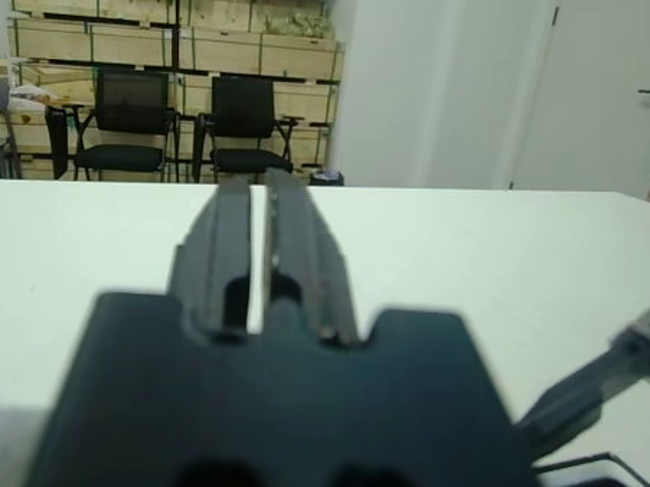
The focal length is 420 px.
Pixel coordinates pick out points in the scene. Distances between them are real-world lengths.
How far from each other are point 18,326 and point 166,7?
2697mm

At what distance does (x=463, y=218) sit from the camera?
65.9cm

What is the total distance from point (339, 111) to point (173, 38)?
3.690ft

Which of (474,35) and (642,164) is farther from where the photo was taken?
(474,35)

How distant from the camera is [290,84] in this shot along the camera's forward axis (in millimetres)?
2708

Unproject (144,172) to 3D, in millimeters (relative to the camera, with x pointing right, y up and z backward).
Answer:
(-1035, 412, -2315)

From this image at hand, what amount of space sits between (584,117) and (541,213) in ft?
6.738

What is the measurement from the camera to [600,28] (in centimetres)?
232.7

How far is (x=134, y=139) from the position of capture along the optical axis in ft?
8.057

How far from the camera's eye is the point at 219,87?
8.059 ft

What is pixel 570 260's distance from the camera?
0.547 meters

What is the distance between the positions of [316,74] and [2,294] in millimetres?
2712

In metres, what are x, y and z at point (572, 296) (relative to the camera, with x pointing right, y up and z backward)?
(0.230, -0.049, -0.449)

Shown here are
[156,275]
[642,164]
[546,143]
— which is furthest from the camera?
[546,143]

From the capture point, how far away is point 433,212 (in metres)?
0.667

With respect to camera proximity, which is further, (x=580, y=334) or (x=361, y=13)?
(x=361, y=13)

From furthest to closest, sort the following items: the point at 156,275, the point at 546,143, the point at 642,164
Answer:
the point at 546,143 > the point at 642,164 > the point at 156,275

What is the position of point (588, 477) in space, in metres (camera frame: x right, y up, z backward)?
(0.112, -0.101, -0.207)

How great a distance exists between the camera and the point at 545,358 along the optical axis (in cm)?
33.5

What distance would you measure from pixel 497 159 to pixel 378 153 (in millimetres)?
769

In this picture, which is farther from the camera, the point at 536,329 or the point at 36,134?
the point at 36,134

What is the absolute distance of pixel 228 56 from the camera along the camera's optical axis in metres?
2.563

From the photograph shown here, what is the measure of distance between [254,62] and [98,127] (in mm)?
1048
